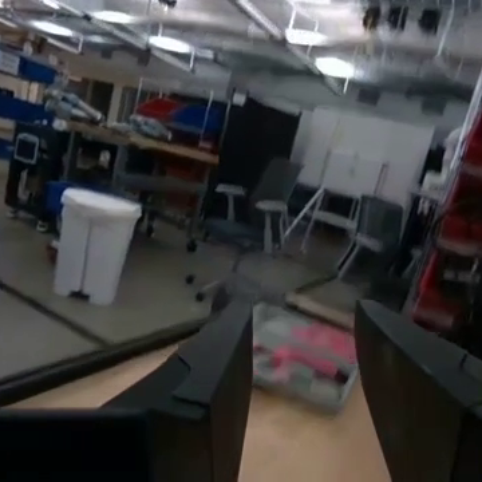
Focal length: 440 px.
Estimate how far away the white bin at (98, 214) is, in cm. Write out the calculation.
Physical size ≈ 37.9 cm
Opposite edges: (61, 238), (124, 255)
Apparent size = √((124 - 61)² + (255 - 238)²) = 65 px
Distance = focal length × physical size / apparent size = 440 × 37.9 / 65 = 256.6 cm
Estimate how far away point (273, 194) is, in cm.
330.5
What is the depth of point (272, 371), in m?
0.549
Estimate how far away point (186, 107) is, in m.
5.677
